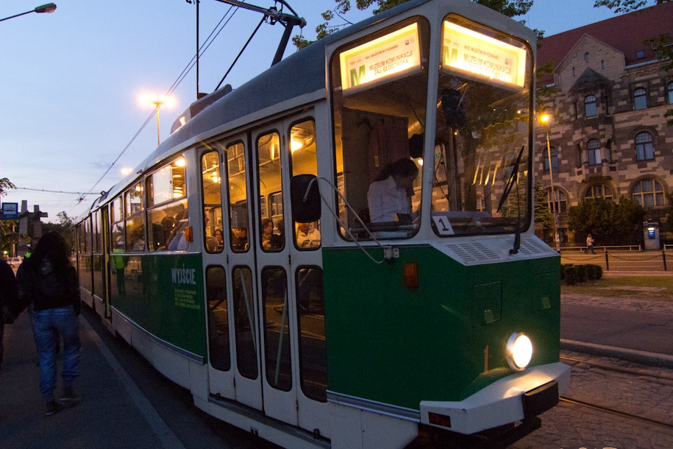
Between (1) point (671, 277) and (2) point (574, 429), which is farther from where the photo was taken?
(1) point (671, 277)

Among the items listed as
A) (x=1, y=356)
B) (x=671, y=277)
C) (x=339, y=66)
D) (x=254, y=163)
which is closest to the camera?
(x=339, y=66)

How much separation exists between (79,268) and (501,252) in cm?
1628

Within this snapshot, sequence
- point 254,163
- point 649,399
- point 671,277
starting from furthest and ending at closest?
point 671,277
point 649,399
point 254,163

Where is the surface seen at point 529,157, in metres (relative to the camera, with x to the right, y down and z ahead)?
(1.49, -0.52, 3.92)

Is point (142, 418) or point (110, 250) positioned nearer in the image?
point (142, 418)

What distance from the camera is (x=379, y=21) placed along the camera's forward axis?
3.23 metres

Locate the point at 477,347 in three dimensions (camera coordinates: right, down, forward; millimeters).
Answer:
(824, 720, 2943)

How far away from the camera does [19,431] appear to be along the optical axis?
5.01 meters

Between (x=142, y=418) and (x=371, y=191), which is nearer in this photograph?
(x=371, y=191)

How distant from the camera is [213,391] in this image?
15.4ft

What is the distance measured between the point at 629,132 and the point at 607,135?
155 centimetres

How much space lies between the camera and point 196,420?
17.1 feet

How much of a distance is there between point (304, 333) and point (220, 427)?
195 cm

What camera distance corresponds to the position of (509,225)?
3692mm

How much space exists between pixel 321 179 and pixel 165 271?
295 cm

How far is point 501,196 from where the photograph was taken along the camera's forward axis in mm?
3759

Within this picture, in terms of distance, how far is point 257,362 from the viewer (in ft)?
13.8

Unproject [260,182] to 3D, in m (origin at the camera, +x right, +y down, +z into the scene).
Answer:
(-0.65, -0.36, 4.21)

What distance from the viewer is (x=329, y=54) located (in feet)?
11.4

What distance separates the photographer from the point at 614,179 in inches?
1584

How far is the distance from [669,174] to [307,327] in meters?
42.7

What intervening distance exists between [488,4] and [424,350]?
35.1 ft
